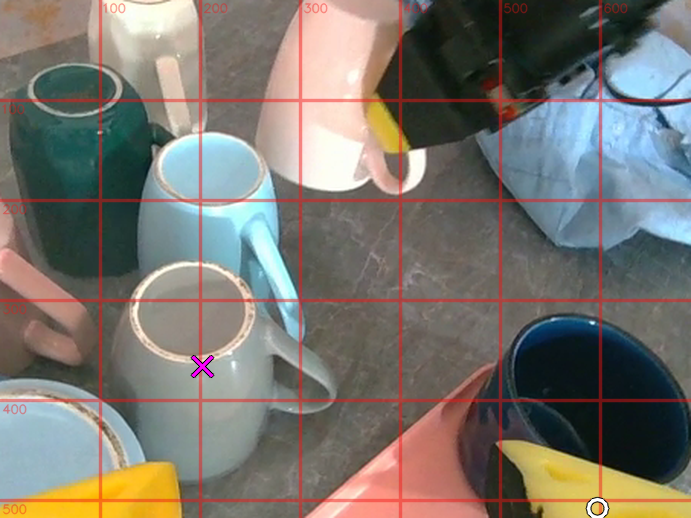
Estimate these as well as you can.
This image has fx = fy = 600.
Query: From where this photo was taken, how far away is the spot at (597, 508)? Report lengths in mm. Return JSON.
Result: {"result_mm": 71}
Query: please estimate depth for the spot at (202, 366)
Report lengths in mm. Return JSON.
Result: {"result_mm": 236}
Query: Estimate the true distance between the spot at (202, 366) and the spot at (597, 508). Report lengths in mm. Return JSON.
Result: {"result_mm": 187}
